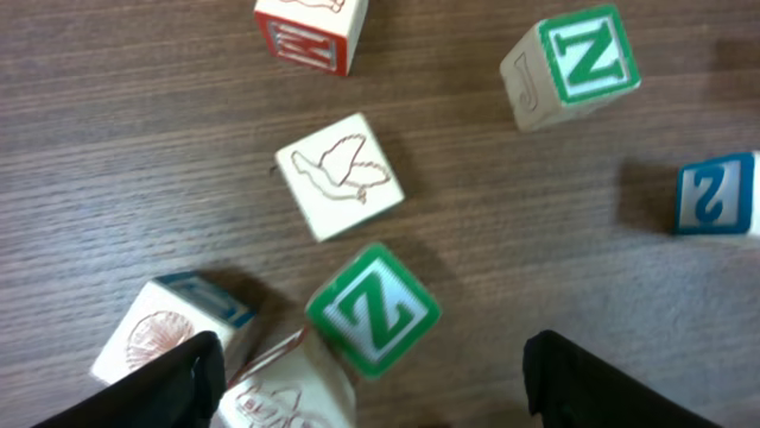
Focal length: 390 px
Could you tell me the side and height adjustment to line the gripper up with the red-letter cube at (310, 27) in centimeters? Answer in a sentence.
In the plane at right angles to the fingers, the tool must move to align with the red-letter cube at (310, 27) by 2.1 cm to the left and 7.2 cm up.
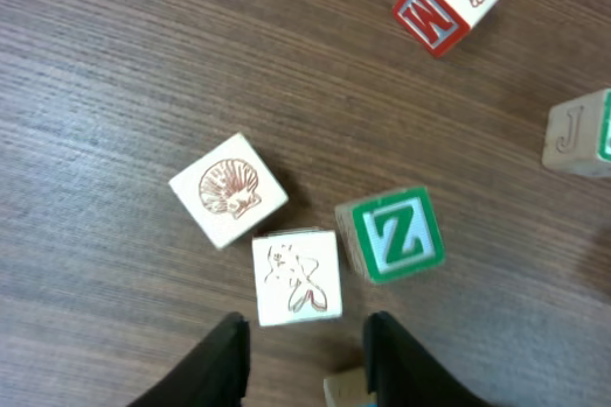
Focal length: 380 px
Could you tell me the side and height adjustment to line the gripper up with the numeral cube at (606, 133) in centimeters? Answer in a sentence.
In the plane at right angles to the fingers, the tool must move to align with the numeral cube at (606, 133) by 11.7 cm to the right and 3.0 cm up.
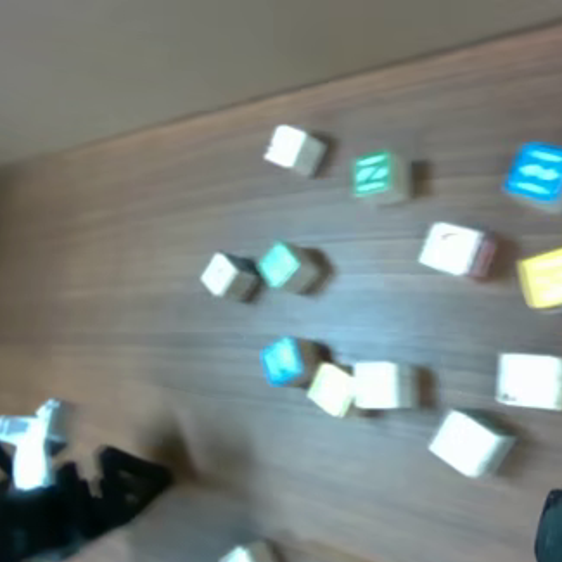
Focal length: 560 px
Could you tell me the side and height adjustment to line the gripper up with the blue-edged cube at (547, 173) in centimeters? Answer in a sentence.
In the plane at right angles to the fingers, the tool must move to align with the blue-edged cube at (547, 173) by 15.9 cm to the right and 0.9 cm up.
